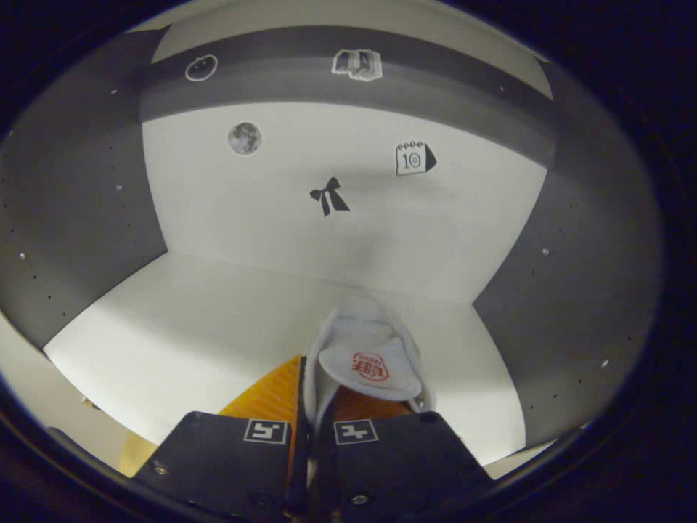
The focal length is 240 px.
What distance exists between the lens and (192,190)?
0.230 meters

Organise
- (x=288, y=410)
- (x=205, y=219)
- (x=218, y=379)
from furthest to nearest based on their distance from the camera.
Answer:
(x=205, y=219) → (x=218, y=379) → (x=288, y=410)

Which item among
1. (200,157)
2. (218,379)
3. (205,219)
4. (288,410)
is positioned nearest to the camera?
(288,410)

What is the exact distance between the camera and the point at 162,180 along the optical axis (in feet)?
0.691

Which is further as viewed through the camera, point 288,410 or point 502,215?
point 502,215

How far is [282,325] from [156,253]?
0.244 m

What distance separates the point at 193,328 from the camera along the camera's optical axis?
7.26 inches

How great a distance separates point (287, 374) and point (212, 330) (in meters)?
0.131

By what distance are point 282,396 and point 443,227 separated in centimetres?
24.1

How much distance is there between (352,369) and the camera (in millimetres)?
106

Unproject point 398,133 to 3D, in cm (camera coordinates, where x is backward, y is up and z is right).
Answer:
(-18.7, 13.7, 5.3)

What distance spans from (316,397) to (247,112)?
272mm

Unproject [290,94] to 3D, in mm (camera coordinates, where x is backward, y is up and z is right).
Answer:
(-163, 184, -46)

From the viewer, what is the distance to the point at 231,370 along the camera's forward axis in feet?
0.514

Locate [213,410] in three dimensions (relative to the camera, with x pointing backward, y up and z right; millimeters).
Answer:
(-114, -126, -94)

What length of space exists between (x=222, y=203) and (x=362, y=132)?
186 mm

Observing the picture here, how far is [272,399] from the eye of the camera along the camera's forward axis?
3.24 inches

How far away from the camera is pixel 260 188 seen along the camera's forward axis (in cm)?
23.2

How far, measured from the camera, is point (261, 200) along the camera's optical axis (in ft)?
0.793

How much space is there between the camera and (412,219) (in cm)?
24.7

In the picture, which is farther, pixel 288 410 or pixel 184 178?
pixel 184 178

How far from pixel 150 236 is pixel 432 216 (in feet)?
1.237

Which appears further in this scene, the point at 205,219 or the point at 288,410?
the point at 205,219
